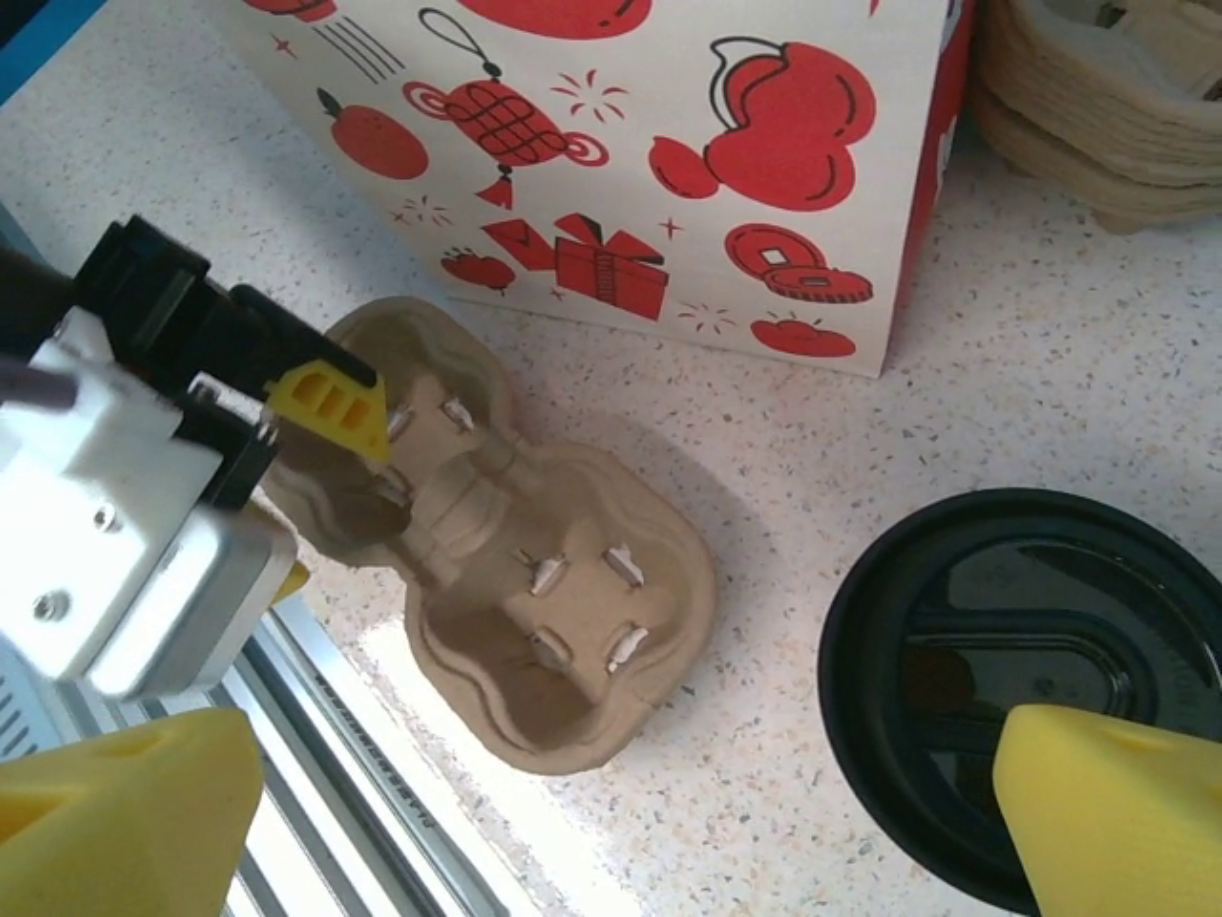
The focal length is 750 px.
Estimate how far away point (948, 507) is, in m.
0.172
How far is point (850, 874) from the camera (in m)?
0.252
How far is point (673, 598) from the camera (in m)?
0.289
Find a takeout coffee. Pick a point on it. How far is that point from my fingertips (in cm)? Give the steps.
Where the fingertips would meet: pixel (624, 744), depth ≈ 9.3 cm
Takeout coffee: pixel (1020, 648), depth ≈ 15.4 cm
Forward = object depth − fingertip depth = 15.4 − 9.3 = 6.1 cm
Right of the fingertips ≈ 8.3 cm
Down from the fingertips ≈ 0.3 cm
Total distance = √(forward² + right² + down²) = √(6.1² + 8.3² + 0.3²) = 10.3 cm
